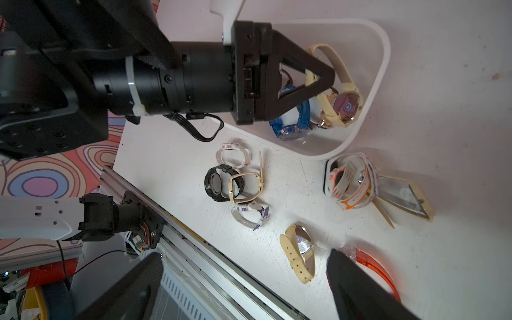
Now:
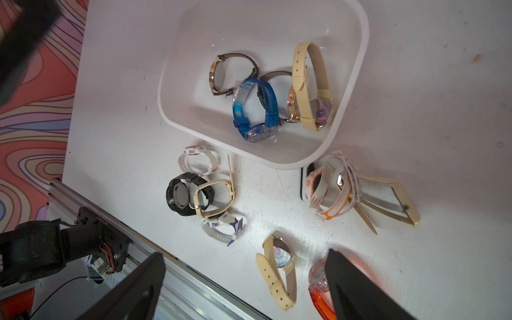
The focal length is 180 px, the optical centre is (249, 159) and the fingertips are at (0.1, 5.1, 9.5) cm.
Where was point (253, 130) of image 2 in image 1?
[285, 128]
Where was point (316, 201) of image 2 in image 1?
[338, 194]
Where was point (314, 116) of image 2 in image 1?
[338, 113]
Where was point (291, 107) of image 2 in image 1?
[321, 112]
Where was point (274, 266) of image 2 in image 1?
[295, 246]
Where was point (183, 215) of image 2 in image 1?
[216, 200]
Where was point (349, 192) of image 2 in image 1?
[368, 187]
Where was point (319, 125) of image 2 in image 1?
[346, 122]
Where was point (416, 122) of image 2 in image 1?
[436, 131]
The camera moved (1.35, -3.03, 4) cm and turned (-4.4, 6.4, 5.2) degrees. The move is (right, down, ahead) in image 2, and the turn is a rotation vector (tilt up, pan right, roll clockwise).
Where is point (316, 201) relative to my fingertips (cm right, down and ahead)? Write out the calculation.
Match in image 1: (338, 194)
Lens distortion: small
Corrected for the turn = (338, 194) rotated by (4.4, -6.4, -5.2) degrees = (315, 172)
Parallax in y = 172 - 201 = -29 px
Pixels from centre = 172 - 159 = 13 px
Depth = (focal length · move down - pixels from centre · move ahead) / parallax = (180 · (-3.03) - 13 · 4) / (-29) = (-545.4 - 52) / (-29) = -597.4 / (-29) = 20.6 cm
Right of the camera ≈ 7.7 cm
Down from the camera ≈ 4.5 cm
Offset = (right, down, depth) - fingertips = (7.7, 4.5, 20.6) - (0.1, 5.1, 9.5) = (7.6, -0.6, 11.1) cm
Would the fingertips close on that exact spot? no
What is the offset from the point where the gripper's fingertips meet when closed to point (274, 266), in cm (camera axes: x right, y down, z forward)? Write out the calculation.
Match in image 1: (295, 246)
Lens distortion: small
Corrected for the turn = (295, 246) rotated by (4.4, -6.4, -5.2) degrees = (280, 224)
Parallax in y = 224 - 266 = -42 px
Pixels from centre = 224 - 159 = 65 px
Depth = (focal length · move down - pixels from centre · move ahead) / parallax = (180 · (-3.03) - 65 · 4) / (-42) = (-545.4 - 260) / (-42) = -805.4 / (-42) = 19.2 cm
Right of the camera ≈ 2.6 cm
Down from the camera ≈ 10.6 cm
Offset = (right, down, depth) - fingertips = (2.6, 10.6, 19.2) - (0.1, 5.1, 9.5) = (2.5, 5.5, 9.7) cm
Would the fingertips close on that exact spot? no
